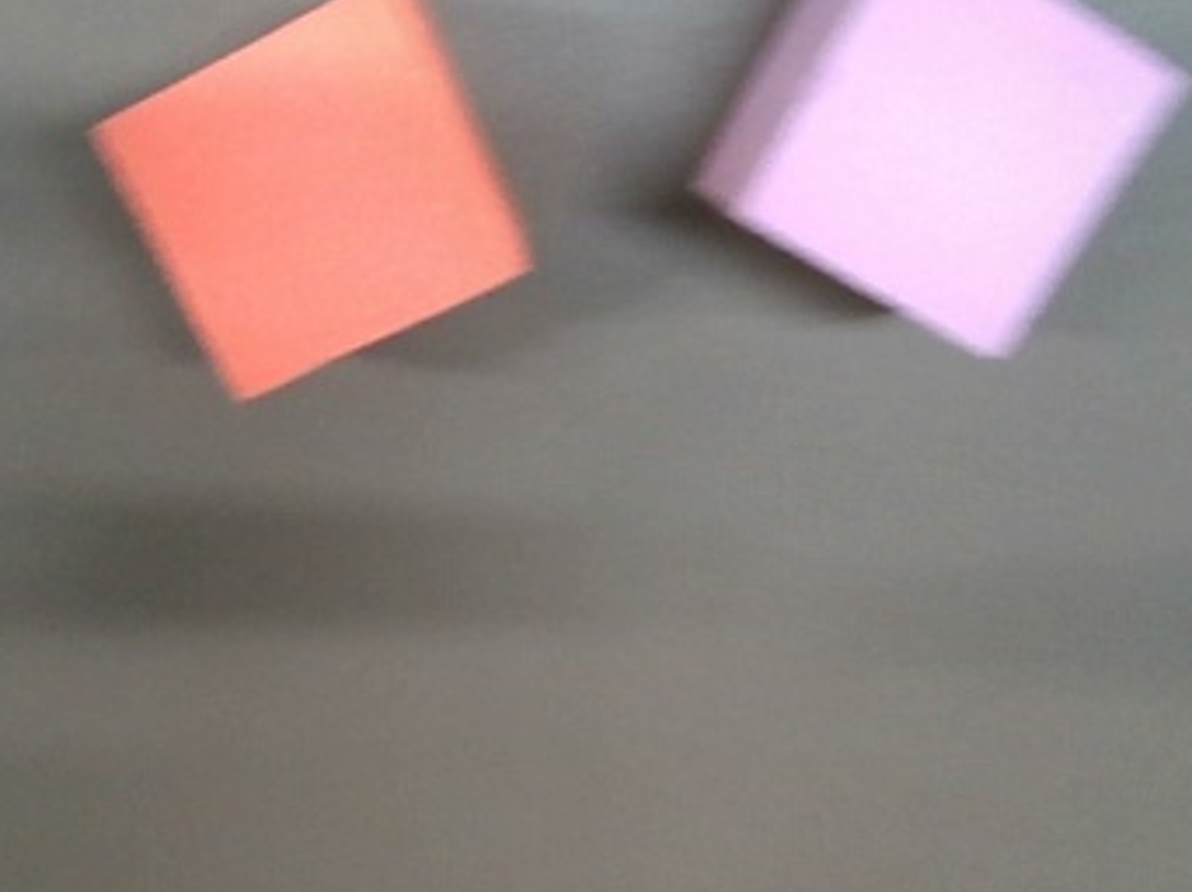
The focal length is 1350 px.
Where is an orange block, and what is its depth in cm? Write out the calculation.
Position in the image: (308, 182)
Edge pixels: (164, 269), (473, 115)
Size in pixels = √((473 − 164)² + (269 − 115)²) = 345 px
True size ≈ 6.4 cm
Depth = focal length × true size ÷ size in pixels = 1350 × 6.4 ÷ 345 = 25.0 cm
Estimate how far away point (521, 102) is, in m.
0.30
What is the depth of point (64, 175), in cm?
30.6
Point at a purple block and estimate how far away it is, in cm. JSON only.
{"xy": [935, 130], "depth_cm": 24.5}
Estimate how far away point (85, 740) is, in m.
0.35
